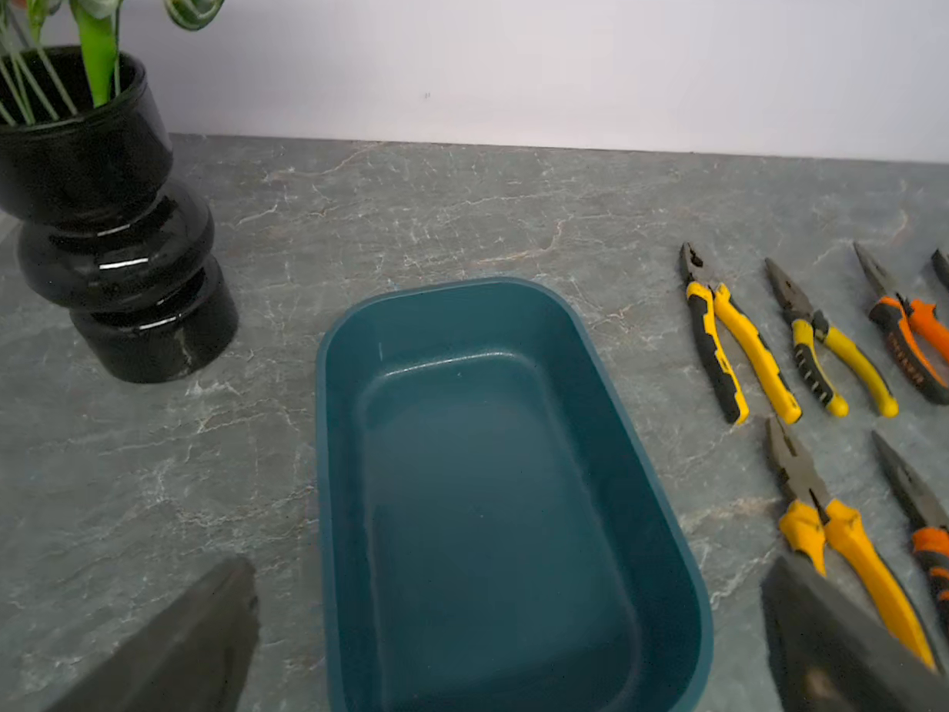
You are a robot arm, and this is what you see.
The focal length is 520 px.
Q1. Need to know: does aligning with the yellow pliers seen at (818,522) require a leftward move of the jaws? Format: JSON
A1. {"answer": false}

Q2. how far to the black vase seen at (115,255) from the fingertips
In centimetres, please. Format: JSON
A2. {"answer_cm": 31.2}

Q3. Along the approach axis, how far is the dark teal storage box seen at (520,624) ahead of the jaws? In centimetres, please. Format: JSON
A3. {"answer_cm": 11.0}

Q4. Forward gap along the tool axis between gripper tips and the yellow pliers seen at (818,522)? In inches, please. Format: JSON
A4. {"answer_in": 6.3}

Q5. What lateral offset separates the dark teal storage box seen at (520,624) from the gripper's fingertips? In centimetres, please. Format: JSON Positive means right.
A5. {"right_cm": 1.1}

